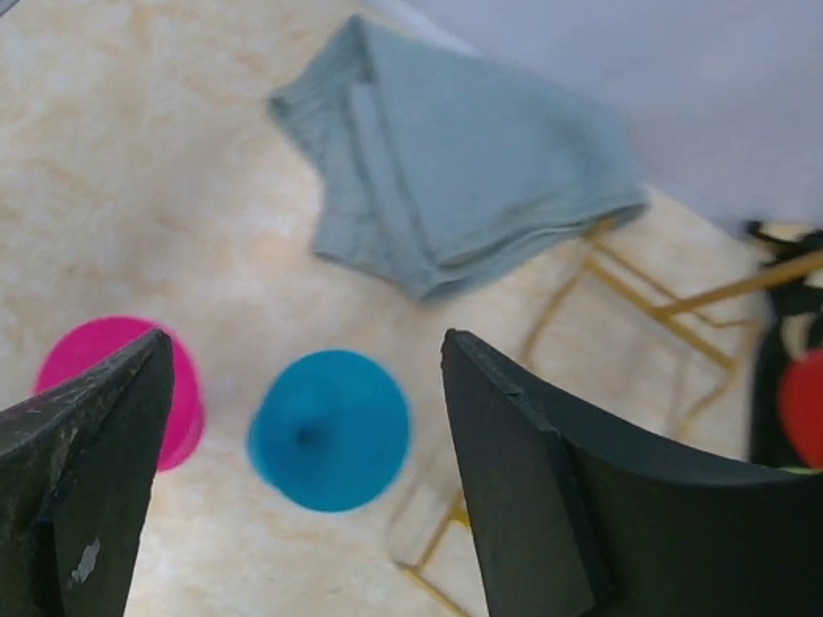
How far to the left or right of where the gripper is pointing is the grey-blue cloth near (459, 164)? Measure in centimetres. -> 12.2 centimeters to the right
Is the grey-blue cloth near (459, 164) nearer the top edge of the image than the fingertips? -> yes
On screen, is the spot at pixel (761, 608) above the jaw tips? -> no
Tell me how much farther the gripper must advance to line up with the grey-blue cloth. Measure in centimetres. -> 32.8 centimeters
